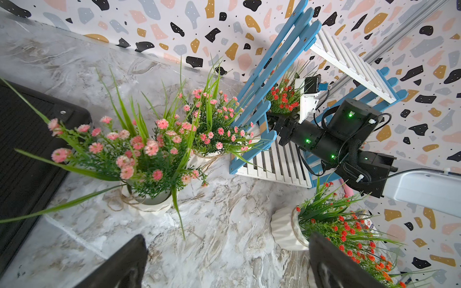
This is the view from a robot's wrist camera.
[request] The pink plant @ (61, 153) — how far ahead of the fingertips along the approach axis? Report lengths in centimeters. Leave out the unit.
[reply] 4.7
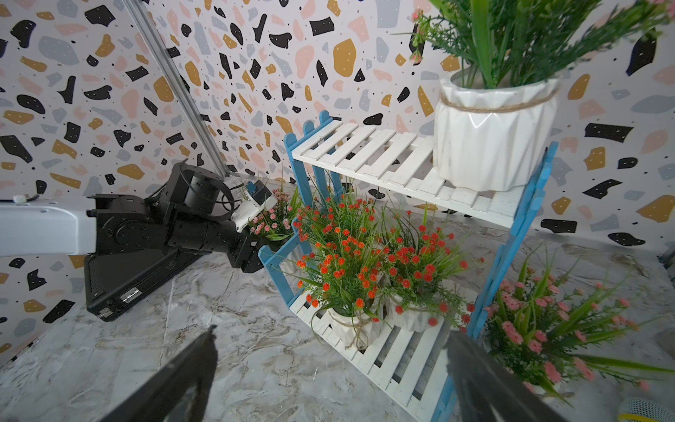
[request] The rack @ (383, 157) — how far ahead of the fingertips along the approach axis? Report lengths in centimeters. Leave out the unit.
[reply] 22.2
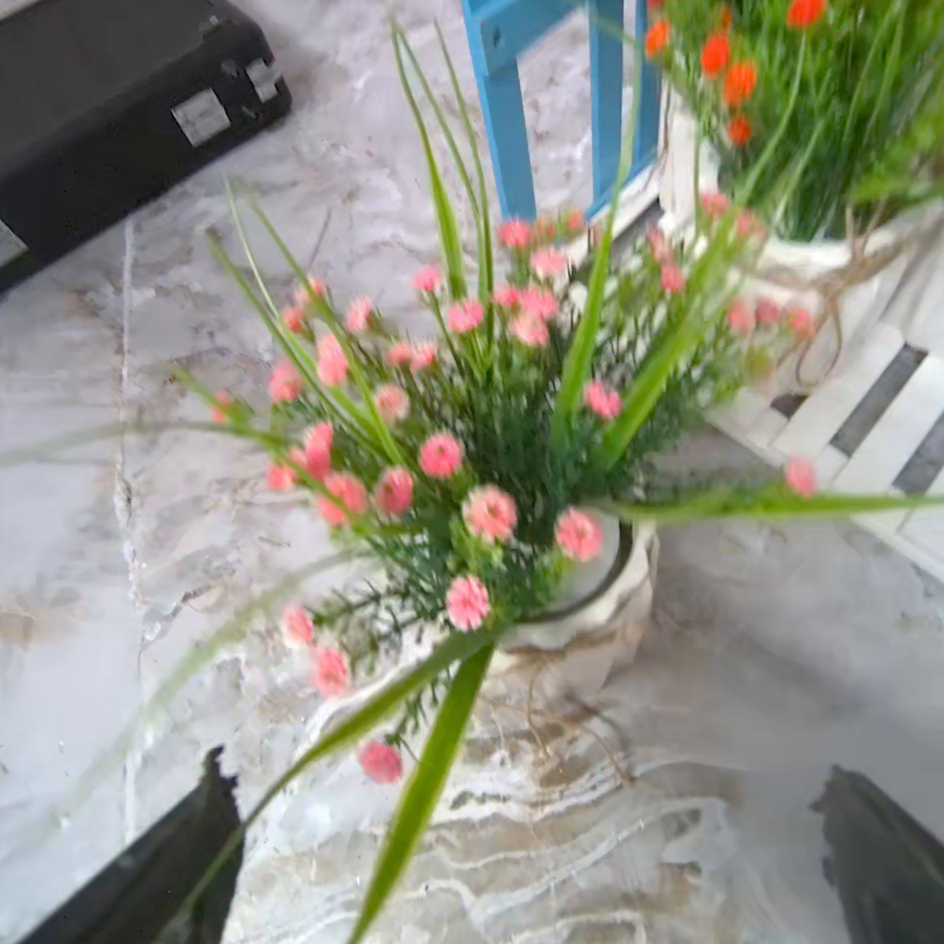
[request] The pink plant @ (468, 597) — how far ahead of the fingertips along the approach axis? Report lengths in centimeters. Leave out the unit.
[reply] 4.1
